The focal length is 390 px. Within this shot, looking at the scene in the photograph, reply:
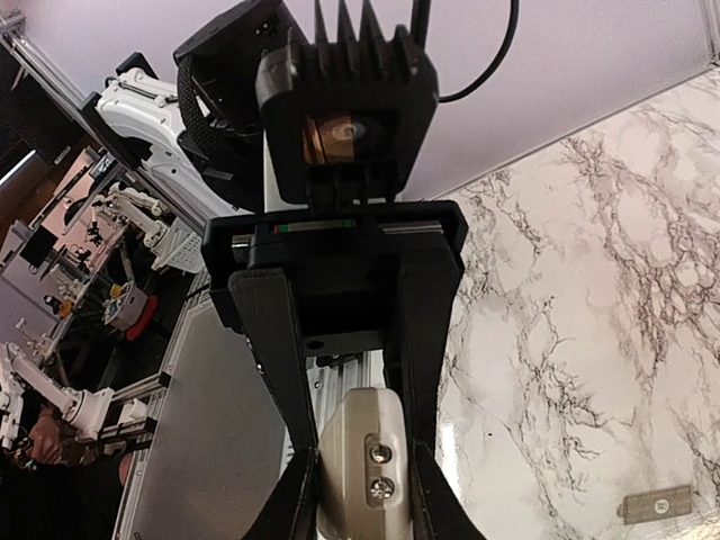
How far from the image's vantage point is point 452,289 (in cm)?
12.4

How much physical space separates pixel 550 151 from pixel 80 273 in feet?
11.296

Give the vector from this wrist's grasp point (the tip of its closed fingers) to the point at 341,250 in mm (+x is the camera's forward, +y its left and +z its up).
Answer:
(34, 5, 57)

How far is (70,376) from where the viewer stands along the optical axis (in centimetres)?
240.9

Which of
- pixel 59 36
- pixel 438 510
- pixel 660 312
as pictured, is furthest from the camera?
pixel 59 36

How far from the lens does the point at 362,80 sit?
0.213 ft

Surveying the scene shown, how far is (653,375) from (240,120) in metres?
0.355

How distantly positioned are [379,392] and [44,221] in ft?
13.297

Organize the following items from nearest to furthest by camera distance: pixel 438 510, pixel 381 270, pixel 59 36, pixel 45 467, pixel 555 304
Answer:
1. pixel 438 510
2. pixel 381 270
3. pixel 555 304
4. pixel 59 36
5. pixel 45 467

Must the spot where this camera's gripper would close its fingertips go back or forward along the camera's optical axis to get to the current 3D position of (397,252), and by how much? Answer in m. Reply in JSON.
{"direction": "forward", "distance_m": 0.034}

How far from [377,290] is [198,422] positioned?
22.79 inches

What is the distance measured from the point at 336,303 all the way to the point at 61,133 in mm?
861

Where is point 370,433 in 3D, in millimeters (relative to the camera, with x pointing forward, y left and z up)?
(83, -4, -38)

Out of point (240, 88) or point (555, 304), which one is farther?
point (555, 304)

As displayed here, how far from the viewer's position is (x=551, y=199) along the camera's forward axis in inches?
17.30

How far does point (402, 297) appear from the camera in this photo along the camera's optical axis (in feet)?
0.401

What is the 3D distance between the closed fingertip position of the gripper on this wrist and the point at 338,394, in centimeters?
38.1

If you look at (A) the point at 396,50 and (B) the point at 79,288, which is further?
(B) the point at 79,288

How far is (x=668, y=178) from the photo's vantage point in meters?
0.339

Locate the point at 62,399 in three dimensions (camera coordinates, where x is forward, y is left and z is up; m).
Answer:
(0.765, 0.742, -0.341)

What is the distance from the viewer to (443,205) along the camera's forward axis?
147mm

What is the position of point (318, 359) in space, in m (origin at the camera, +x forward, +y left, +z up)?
(0.502, 0.042, -0.122)

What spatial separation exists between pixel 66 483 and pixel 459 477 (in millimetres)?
993

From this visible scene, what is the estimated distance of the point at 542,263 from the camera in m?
0.395

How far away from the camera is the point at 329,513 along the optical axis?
0.247ft

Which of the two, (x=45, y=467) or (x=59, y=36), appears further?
(x=45, y=467)

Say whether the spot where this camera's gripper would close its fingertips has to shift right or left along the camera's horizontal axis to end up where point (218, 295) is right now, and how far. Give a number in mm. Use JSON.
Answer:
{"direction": "left", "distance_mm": 54}
